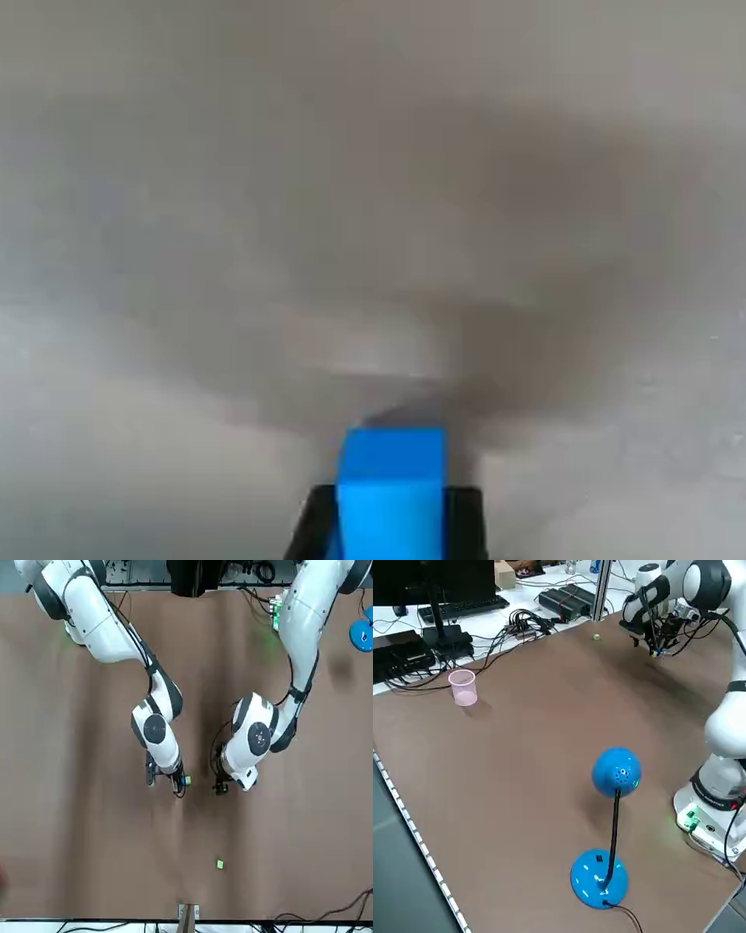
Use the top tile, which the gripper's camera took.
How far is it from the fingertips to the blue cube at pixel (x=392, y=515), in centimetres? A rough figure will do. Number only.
2

